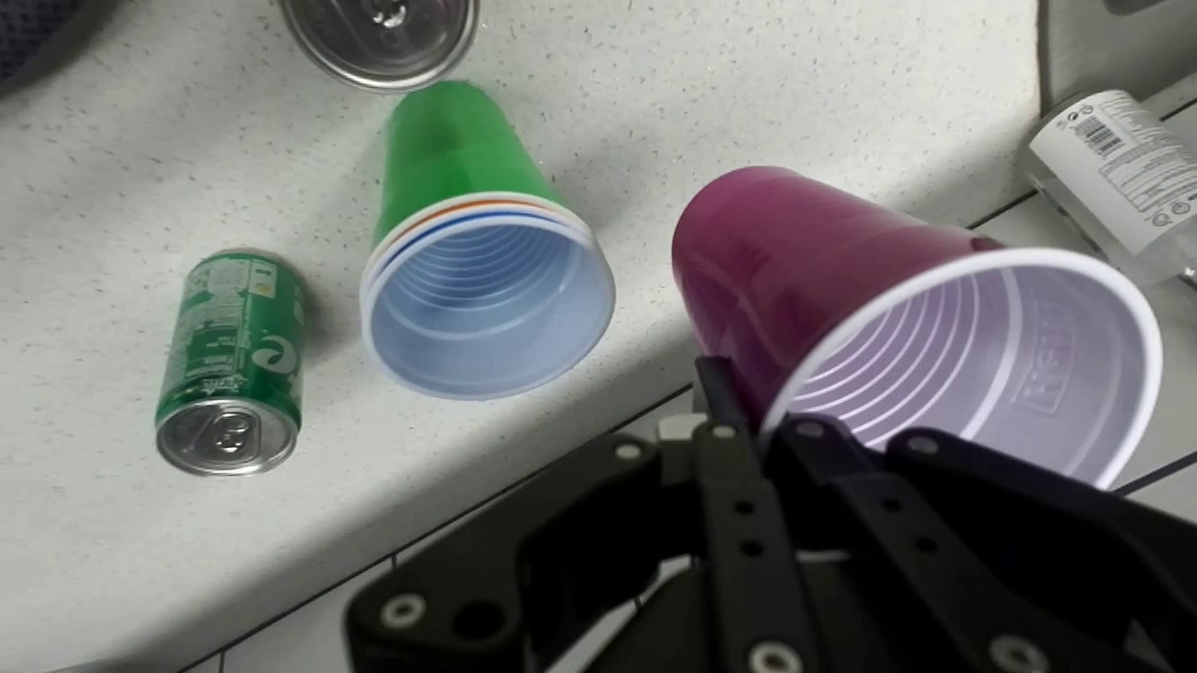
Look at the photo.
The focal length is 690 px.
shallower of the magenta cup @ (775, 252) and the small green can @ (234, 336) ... The magenta cup.
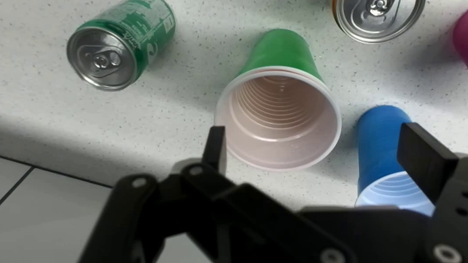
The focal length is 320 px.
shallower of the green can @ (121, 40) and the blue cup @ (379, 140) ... The green can.
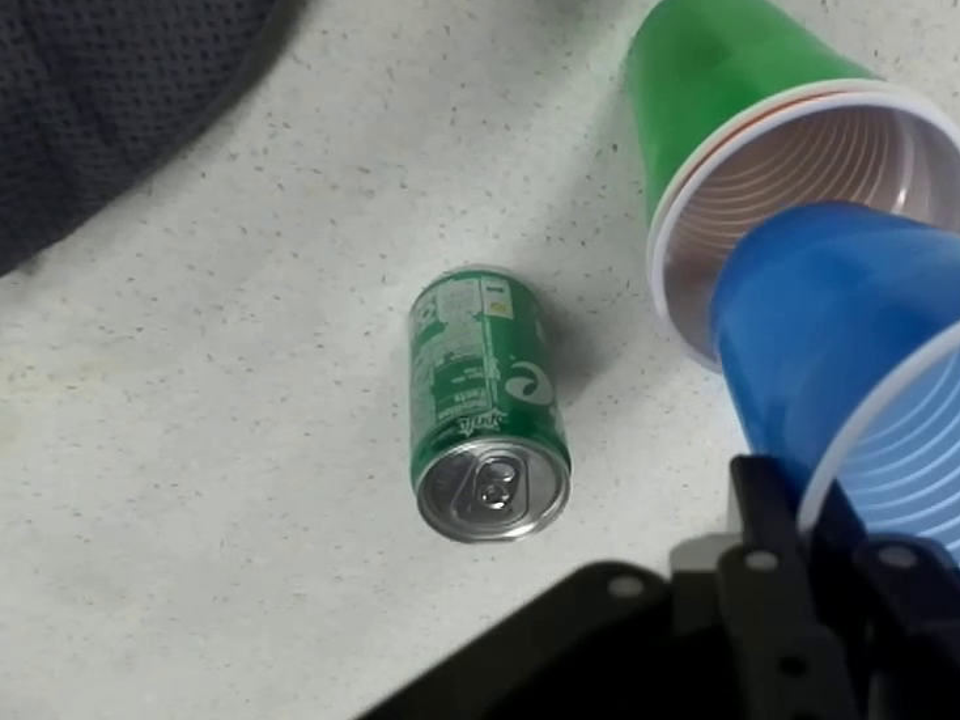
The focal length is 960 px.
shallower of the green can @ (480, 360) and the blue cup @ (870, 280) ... The blue cup.
